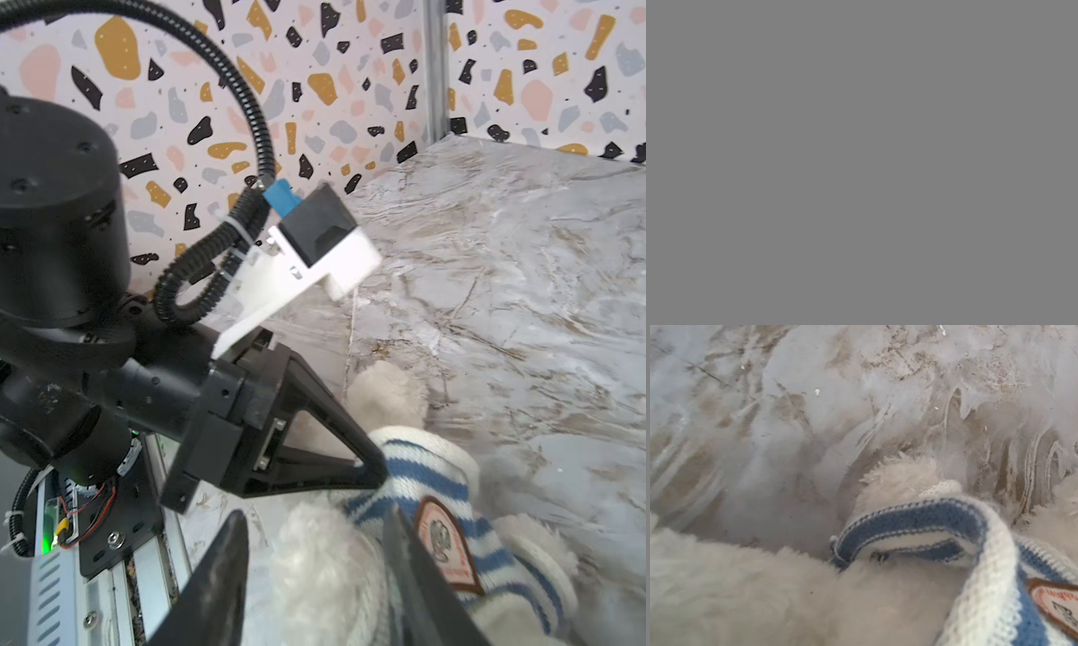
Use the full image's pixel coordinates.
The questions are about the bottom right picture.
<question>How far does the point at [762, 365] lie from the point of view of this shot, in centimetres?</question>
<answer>20.8 cm.</answer>
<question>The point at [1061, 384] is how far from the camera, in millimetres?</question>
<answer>308 mm.</answer>
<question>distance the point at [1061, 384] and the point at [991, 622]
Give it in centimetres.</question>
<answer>29.0 cm.</answer>
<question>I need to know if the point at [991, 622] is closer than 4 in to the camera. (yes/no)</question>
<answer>Yes.</answer>
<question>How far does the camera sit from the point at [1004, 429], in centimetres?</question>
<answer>26.5 cm.</answer>
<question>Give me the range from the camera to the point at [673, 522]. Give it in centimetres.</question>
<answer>17.5 cm.</answer>
